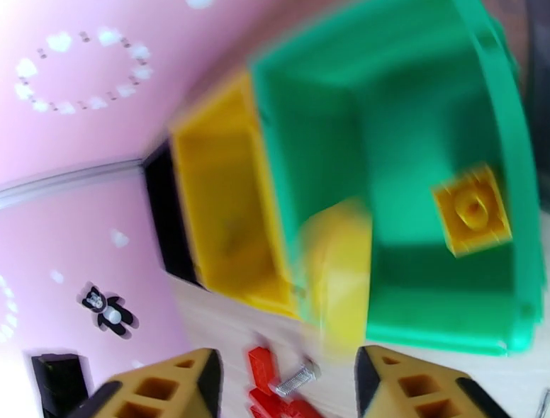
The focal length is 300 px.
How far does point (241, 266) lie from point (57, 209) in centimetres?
52.3

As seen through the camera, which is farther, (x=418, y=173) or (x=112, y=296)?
(x=112, y=296)

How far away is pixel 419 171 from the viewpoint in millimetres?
166

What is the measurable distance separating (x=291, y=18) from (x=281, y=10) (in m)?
0.019

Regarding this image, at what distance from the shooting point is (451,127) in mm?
144

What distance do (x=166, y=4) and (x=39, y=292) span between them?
0.623m

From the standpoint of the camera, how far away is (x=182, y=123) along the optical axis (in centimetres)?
22.9

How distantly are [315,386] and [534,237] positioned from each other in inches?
11.83

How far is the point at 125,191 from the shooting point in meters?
0.630

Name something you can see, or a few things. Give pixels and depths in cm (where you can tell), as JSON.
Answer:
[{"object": "green bin", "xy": [417, 83], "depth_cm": 15.3}, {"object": "blurred yellow brick", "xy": [339, 275]}]

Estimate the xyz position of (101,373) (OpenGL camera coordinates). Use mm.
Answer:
(-411, -381, -519)

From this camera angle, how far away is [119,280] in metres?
0.594

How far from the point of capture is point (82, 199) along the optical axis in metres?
0.563

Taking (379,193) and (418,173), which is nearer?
(418,173)

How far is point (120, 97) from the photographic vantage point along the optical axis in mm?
329

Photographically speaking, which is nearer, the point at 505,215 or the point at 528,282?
the point at 528,282

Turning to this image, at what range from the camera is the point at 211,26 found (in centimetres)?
24.2

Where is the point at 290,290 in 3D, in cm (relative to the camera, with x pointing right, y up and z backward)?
(0.8, -4.4, -16.0)
